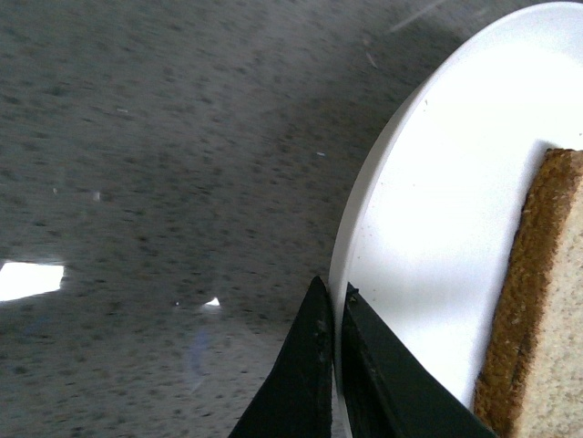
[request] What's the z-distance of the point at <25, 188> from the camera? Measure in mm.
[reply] 108 mm
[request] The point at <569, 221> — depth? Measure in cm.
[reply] 13.9 cm
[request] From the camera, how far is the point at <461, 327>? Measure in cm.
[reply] 14.0 cm
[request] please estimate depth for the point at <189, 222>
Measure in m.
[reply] 0.130 m
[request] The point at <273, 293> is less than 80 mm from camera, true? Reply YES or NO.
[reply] NO
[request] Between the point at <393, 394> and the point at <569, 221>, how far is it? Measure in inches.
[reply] 4.8 in
